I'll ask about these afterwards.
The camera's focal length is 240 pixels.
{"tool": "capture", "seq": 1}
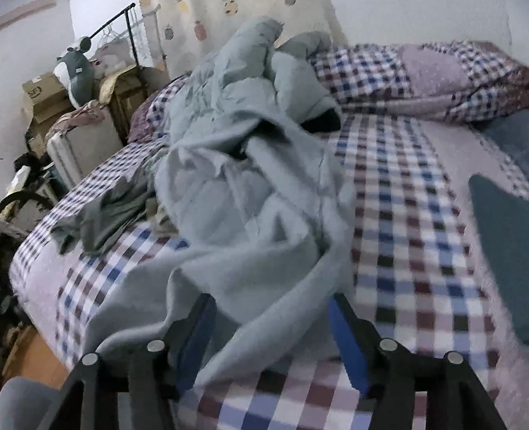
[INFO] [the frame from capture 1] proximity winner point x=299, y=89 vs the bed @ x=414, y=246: bed @ x=414, y=246
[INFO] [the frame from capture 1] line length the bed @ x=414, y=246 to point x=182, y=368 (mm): 347
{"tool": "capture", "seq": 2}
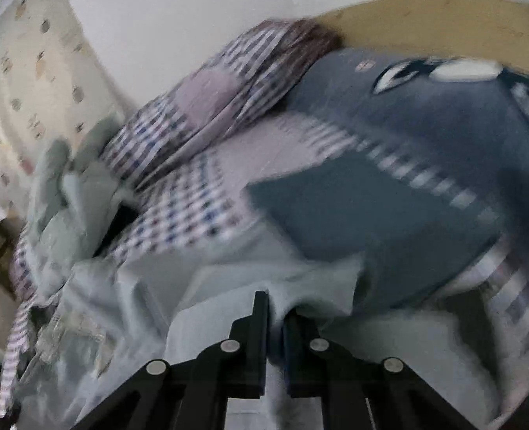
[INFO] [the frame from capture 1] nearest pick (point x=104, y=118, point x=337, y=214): point x=337, y=214
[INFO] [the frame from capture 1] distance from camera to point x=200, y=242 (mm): 312
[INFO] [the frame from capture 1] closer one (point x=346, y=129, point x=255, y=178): point x=255, y=178
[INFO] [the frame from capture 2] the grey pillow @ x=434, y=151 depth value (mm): 303
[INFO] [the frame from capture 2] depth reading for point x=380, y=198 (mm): 347
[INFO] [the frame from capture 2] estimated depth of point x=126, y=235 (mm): 595
